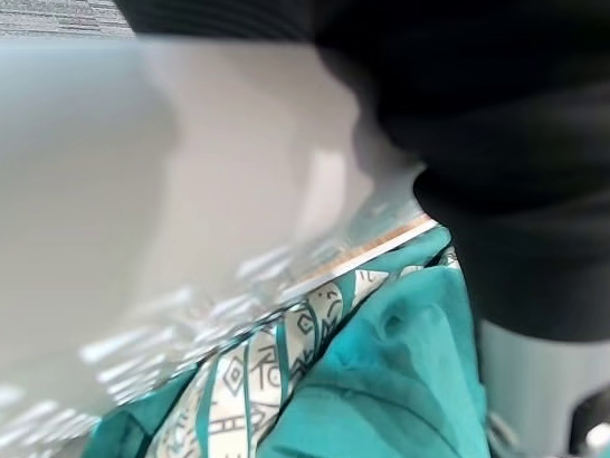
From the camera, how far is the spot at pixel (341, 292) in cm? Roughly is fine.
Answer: 13
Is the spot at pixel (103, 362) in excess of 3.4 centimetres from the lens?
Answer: Yes
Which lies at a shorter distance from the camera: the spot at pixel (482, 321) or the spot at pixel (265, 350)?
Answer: spot at pixel (482, 321)
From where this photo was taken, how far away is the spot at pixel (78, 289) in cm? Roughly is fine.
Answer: 5
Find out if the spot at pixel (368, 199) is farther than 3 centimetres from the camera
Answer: Yes
